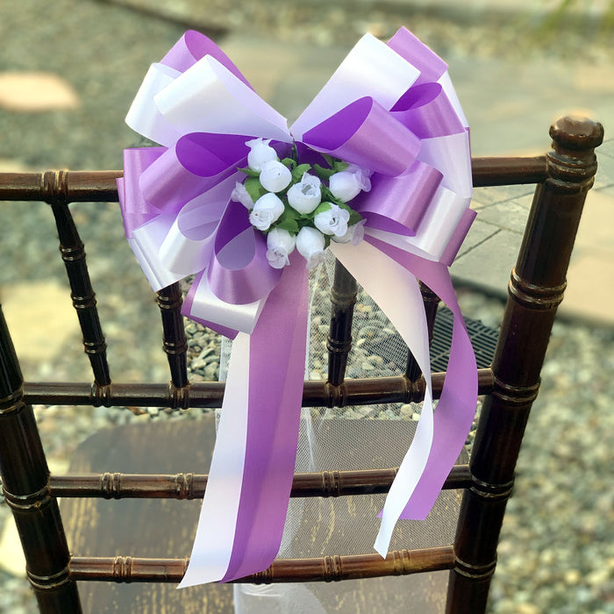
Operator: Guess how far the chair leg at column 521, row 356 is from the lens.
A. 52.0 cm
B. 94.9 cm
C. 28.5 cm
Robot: B. 94.9 cm
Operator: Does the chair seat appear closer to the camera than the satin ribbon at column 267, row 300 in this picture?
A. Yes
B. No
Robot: B. No
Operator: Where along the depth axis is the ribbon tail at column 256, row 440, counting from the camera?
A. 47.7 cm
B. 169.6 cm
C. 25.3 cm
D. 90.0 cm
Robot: D. 90.0 cm
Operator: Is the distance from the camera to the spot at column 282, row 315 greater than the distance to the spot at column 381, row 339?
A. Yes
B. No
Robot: B. No
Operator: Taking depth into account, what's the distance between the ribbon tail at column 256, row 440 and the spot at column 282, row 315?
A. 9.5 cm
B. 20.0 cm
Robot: A. 9.5 cm
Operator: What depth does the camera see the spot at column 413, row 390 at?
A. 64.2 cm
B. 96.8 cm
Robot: B. 96.8 cm
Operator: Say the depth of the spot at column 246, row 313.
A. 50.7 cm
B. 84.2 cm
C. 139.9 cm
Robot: B. 84.2 cm
